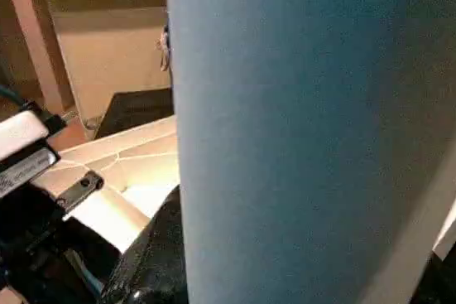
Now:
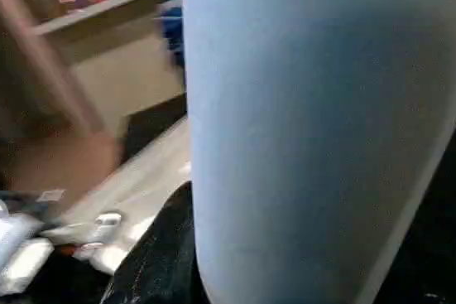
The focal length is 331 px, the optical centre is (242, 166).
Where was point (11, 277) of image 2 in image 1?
out of view
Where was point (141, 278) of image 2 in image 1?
on the gripper
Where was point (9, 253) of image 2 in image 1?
out of view
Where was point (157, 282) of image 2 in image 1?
on the gripper
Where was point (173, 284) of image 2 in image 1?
on the gripper
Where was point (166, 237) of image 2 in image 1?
on the gripper
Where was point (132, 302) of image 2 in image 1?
on the gripper
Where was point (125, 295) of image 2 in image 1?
on the gripper
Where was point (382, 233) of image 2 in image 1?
on the gripper
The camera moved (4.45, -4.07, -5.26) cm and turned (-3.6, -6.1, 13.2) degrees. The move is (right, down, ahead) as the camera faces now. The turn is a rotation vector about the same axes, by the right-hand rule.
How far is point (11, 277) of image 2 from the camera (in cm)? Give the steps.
Same point in image 1: out of view, so can't triangulate
Depth ≈ 24.8 cm
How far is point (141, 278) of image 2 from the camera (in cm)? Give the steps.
Same point in image 1: it moves with the camera, so can't triangulate
Depth ≈ 6.7 cm
